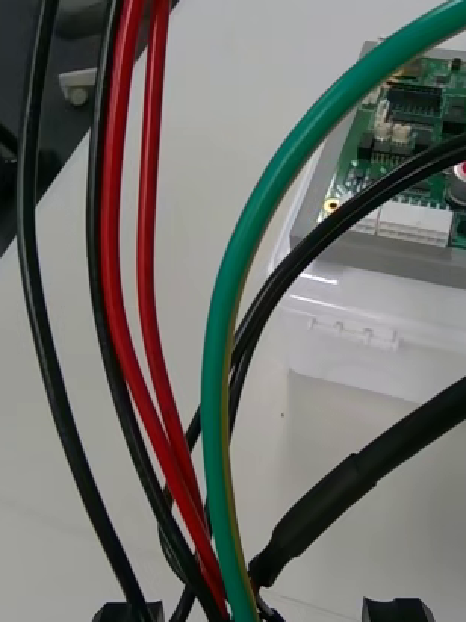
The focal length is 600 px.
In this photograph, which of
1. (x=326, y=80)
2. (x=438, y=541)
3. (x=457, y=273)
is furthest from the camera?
(x=326, y=80)

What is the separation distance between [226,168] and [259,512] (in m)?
0.303

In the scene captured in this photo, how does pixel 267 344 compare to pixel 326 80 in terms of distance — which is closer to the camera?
pixel 267 344

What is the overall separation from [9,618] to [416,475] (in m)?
0.247

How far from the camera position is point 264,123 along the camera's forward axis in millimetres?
555

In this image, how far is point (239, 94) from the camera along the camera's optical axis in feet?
1.920

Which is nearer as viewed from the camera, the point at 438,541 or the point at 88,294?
the point at 438,541

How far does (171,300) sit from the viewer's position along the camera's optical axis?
453mm

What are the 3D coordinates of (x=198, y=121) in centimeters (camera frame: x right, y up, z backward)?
(-3.1, 17.5, -56.8)

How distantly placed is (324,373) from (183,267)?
6.06 inches

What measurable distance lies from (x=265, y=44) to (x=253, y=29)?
0.033m

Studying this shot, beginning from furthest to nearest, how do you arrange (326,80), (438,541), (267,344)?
(326,80), (267,344), (438,541)

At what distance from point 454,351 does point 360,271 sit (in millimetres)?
64

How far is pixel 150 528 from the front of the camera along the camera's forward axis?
13.74 inches

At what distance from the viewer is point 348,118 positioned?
1.035 ft

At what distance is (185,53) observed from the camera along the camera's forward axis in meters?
0.638

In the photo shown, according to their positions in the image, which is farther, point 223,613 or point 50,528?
point 50,528

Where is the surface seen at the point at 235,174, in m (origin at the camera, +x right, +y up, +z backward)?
(0.003, 0.116, -0.520)

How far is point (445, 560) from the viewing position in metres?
0.312

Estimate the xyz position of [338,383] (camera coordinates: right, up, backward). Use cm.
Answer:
(6.9, -4.8, -38.5)

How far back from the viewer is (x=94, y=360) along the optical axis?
43.1 centimetres

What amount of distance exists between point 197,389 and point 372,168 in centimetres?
20.0

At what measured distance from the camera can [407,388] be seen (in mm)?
353
